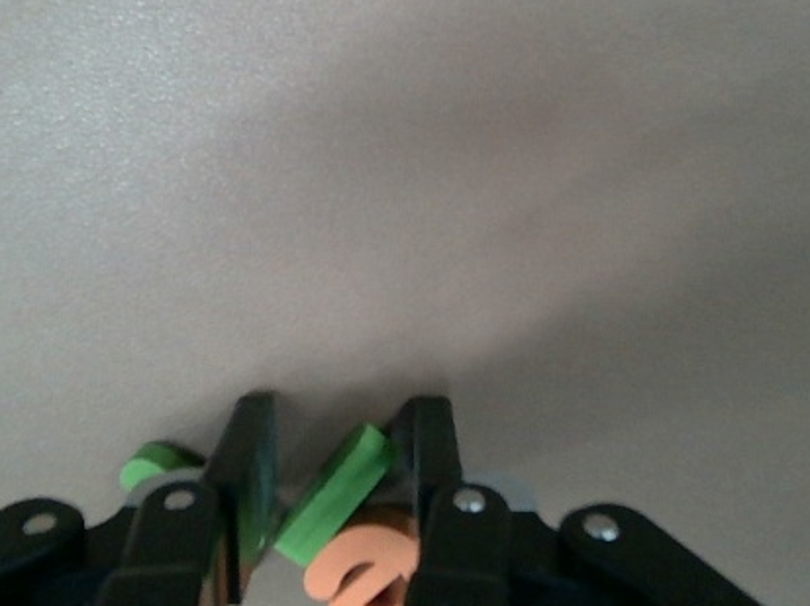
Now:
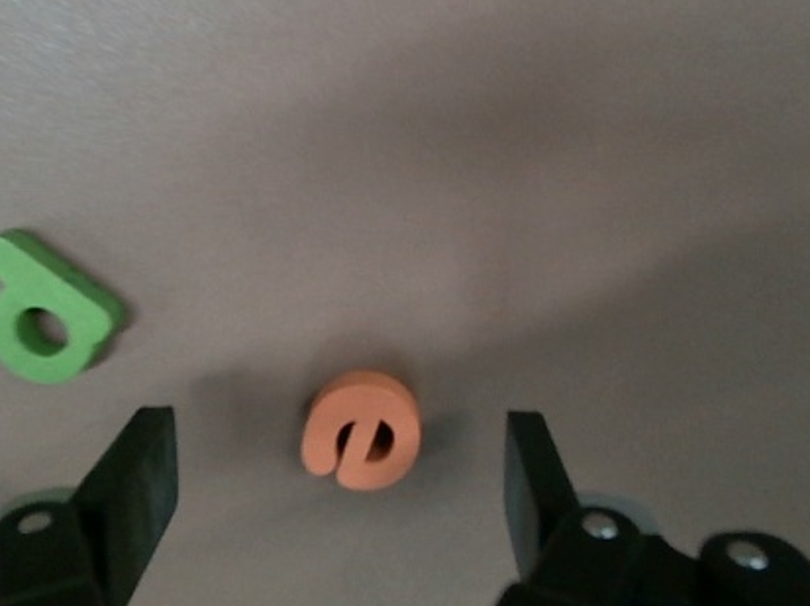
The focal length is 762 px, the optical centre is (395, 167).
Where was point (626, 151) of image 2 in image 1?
[793, 296]
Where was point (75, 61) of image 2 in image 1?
[198, 264]
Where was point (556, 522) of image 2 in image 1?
on the gripper
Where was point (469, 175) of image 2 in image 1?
[625, 339]
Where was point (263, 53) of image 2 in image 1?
[394, 236]
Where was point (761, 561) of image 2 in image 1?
on the gripper
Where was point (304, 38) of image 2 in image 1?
[436, 215]
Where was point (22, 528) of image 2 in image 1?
on the gripper
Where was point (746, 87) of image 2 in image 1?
out of view
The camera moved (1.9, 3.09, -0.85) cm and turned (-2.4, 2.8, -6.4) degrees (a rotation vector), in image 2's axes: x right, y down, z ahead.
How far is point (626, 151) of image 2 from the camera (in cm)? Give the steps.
Match in image 1: (793, 296)
Lens distortion: small
With the camera's turn undone = (793, 296) rotated by (2.4, -2.8, 6.4) degrees = (730, 301)
Disparity in y = 301 - 151 = 150 px
Pixels from centre = 301 - 167 = 134 px
Depth = (focal length * move down - pixels from centre * move ahead) / disparity = (762 * 3.09 - 134 * (-0.85)) / 150 = (2354.58 - (-113.9)) / 150 = 2468.48 / 150 = 16.5 cm
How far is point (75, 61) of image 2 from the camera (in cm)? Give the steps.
Match in image 1: (198, 264)
Lens distortion: small
With the camera's turn undone = (198, 264) rotated by (2.4, -2.8, 6.4) degrees = (151, 208)
Disparity in y = 208 - 61 = 147 px
Pixels from centre = 208 - 167 = 41 px
Depth = (focal length * move down - pixels from centre * move ahead) / disparity = (762 * 3.09 - 41 * (-0.85)) / 147 = (2354.58 - (-34.85)) / 147 = 2389.43 / 147 = 16.3 cm
